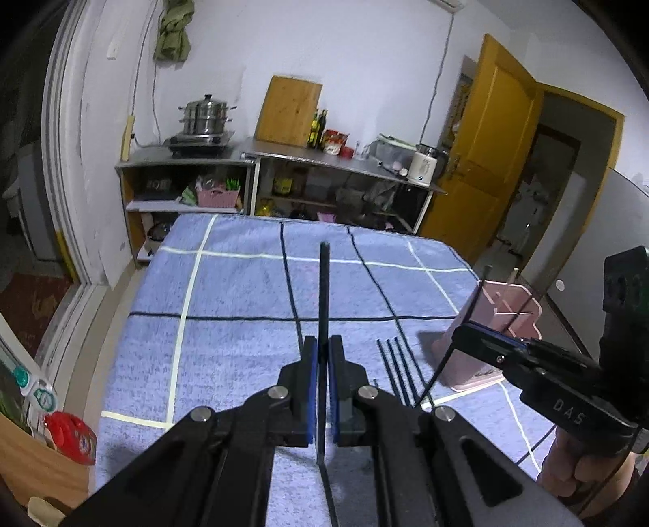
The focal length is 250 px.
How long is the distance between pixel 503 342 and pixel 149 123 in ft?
5.59

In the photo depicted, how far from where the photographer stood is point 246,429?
60 millimetres

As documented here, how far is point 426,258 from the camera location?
60.4 centimetres

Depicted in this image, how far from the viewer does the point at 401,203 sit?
5.500ft

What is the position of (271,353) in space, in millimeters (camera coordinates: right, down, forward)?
(-63, 95, 302)

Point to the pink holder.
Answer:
(488, 321)

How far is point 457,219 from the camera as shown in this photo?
1.61 metres

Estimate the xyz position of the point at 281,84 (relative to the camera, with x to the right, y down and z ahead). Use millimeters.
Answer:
(-234, -1150, 1134)

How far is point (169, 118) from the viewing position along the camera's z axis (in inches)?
43.33

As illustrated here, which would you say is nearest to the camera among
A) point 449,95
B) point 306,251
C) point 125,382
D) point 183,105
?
point 125,382

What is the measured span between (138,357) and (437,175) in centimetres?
152.8

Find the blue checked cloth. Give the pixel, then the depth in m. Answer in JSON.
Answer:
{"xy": [243, 292], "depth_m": 0.373}

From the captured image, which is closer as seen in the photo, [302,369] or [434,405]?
[302,369]

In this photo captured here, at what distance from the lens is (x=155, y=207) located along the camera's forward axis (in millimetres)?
1042

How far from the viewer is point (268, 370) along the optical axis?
11.17 inches

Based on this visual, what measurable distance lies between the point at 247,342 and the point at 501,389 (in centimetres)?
41.9

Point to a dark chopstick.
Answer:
[324,292]

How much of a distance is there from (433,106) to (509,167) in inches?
29.62

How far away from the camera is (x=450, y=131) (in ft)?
4.54

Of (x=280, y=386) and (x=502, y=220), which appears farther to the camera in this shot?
(x=502, y=220)
